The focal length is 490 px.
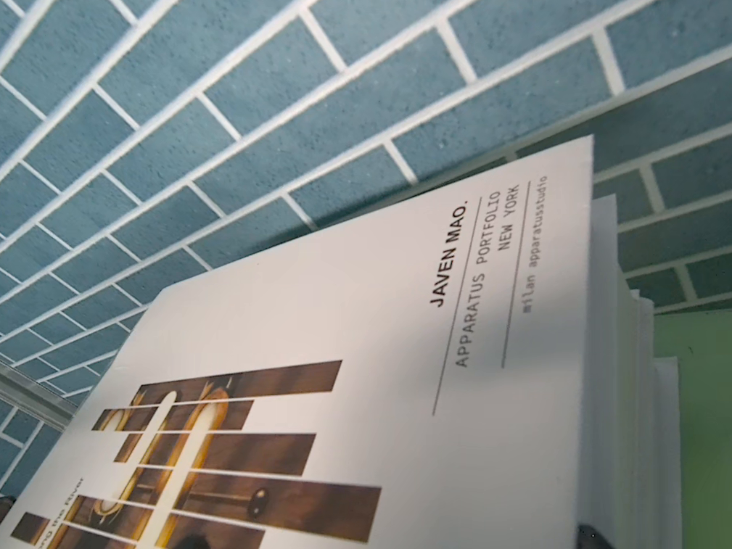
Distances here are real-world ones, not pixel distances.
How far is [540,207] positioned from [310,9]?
0.175m

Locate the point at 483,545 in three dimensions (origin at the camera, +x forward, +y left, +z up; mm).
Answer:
(97, -24, -50)

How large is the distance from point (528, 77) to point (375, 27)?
85mm

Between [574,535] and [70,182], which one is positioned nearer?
[574,535]

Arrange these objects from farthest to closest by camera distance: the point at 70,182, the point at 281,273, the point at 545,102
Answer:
the point at 70,182 > the point at 545,102 > the point at 281,273

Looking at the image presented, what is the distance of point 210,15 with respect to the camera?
0.274 meters

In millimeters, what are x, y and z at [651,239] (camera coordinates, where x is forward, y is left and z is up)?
(309, -183, 21)

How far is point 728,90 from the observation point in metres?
0.238

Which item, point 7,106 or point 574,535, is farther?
point 7,106

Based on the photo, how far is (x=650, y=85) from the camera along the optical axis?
0.245 m

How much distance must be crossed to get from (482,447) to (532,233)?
0.065 metres

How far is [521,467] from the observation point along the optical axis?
0.334 ft

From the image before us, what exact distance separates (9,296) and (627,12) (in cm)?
65.1

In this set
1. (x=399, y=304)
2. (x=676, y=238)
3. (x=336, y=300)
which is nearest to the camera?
(x=399, y=304)

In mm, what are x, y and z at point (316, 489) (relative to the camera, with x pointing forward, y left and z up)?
(137, 13, -56)

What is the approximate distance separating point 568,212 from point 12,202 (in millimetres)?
478

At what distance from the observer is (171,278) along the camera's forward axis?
46.9 cm

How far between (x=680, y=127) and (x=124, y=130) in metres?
0.350

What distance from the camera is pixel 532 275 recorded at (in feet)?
0.449

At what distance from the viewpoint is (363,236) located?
0.208 meters

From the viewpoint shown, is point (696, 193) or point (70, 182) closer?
point (696, 193)

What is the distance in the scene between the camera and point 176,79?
1.015ft

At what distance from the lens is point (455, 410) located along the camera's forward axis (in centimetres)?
12.3
